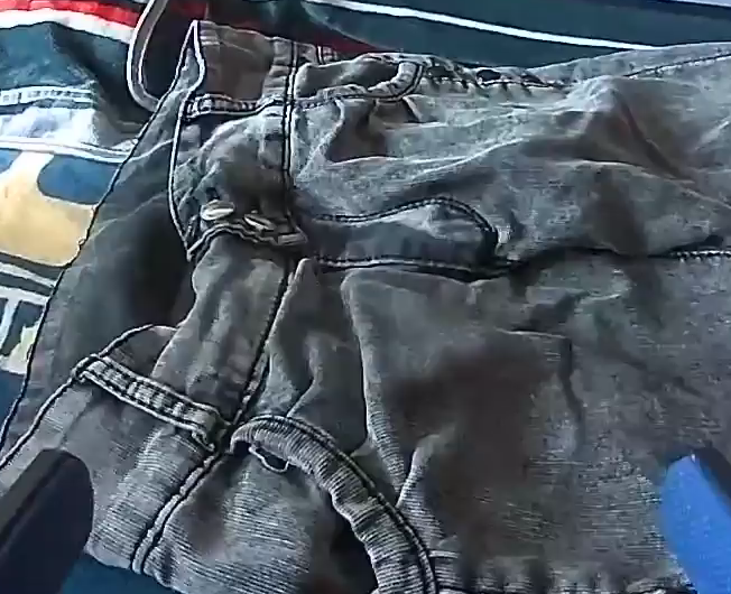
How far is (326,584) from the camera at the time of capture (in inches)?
7.15

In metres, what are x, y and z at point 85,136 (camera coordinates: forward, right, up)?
(0.396, -0.175, 0.098)

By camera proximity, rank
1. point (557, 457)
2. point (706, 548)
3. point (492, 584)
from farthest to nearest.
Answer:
point (557, 457) → point (492, 584) → point (706, 548)

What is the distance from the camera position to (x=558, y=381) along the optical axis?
0.25 m

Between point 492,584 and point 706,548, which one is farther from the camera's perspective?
point 492,584

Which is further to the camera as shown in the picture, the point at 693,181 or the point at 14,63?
the point at 14,63

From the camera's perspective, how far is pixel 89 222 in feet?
1.16

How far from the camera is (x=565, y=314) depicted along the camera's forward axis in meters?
0.29

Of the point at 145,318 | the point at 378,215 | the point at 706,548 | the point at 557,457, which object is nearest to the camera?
the point at 706,548

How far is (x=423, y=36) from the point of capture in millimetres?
458

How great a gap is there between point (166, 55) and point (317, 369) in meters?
0.29

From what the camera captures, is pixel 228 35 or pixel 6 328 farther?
pixel 228 35

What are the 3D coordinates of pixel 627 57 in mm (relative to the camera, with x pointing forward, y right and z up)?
(425, 178, 161)

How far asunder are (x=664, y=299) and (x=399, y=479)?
0.547 ft

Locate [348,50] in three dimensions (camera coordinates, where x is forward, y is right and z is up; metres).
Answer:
(0.467, -0.013, 0.174)

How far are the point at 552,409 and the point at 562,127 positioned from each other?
15.1cm

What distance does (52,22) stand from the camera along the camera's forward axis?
41.2 centimetres

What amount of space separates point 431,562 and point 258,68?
31.5 centimetres

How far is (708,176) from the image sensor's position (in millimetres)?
355

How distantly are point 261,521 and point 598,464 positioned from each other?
0.12m

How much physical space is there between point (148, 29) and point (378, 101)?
0.17m

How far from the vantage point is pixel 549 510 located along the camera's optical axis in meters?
0.21

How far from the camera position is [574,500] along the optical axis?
21.6 cm
